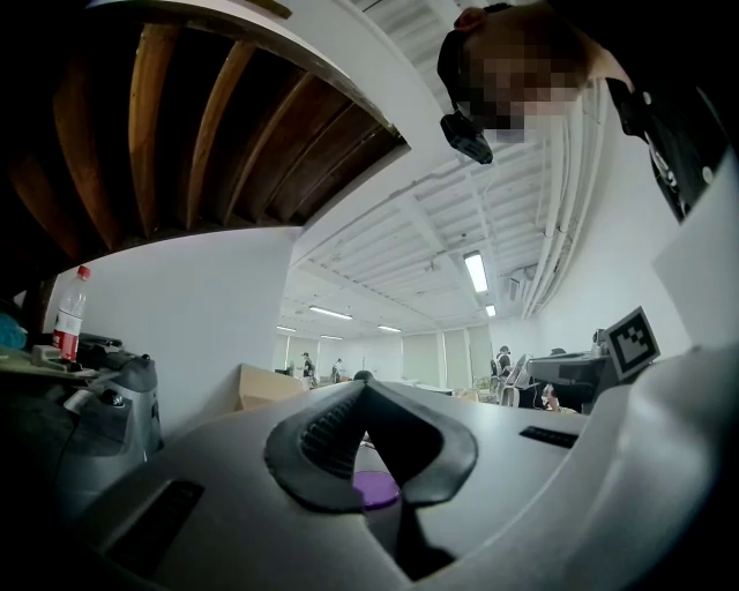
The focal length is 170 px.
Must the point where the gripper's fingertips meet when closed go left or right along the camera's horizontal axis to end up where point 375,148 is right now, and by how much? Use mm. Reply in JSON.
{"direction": "right", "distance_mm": 75}

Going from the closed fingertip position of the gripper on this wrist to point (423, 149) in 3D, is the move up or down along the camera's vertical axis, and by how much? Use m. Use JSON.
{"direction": "up", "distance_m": 0.925}

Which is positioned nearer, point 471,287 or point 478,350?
point 471,287

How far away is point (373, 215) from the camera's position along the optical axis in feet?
4.503

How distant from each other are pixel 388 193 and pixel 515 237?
180.5cm

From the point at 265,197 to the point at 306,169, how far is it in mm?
354

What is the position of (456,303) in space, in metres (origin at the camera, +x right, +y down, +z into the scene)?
(2.206, 0.172, 3.861)

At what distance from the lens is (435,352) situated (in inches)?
191.14

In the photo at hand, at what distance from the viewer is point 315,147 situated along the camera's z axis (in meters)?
0.856

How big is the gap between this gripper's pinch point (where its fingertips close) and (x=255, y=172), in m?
1.290

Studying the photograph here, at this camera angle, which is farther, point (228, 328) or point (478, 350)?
point (478, 350)

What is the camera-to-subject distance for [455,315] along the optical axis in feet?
14.993

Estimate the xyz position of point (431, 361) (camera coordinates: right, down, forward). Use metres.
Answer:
(2.016, 1.981, 4.848)

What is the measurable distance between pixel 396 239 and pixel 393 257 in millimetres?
381

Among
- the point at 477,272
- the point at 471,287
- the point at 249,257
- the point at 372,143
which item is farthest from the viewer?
the point at 471,287

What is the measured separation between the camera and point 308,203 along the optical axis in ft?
4.830

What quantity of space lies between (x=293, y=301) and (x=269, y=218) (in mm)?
2799

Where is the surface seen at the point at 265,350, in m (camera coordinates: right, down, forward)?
(-0.796, 0.441, 1.269)

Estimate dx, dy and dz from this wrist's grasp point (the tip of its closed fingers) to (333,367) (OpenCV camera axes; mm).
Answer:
(-1019, 2323, 5367)

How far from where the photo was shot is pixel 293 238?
1.677m

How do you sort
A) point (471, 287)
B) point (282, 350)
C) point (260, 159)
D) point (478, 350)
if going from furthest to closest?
1. point (282, 350)
2. point (478, 350)
3. point (471, 287)
4. point (260, 159)

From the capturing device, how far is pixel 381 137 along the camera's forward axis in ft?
2.986

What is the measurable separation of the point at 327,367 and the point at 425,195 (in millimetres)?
5447

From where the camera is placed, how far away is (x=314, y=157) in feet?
3.023

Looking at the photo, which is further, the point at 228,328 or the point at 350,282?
the point at 350,282

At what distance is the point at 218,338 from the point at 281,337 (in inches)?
176.73

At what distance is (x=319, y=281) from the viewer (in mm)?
2930
